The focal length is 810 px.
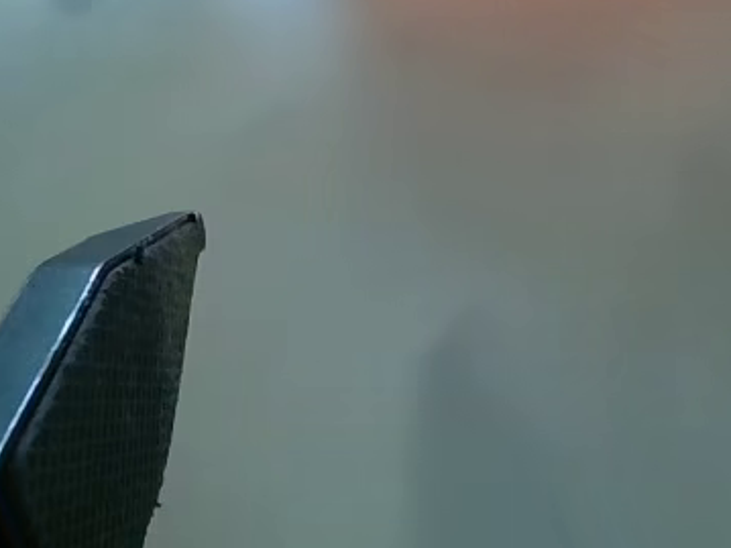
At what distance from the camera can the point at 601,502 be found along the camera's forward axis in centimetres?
11.2

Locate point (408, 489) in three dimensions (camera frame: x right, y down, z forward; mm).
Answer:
(7, 32, 123)

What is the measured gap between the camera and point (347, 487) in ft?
0.41

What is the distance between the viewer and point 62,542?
0.213 ft

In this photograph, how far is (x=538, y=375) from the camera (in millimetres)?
123

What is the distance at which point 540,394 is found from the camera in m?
0.12

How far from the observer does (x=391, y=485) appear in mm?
124

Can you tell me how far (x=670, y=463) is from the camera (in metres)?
0.11

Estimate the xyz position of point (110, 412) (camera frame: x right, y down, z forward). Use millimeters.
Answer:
(-22, 12, 73)

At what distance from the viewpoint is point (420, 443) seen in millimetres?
126

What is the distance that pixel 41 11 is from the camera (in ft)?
0.65

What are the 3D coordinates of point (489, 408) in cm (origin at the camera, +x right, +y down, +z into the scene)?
(1.9, 2.0, 12.4)
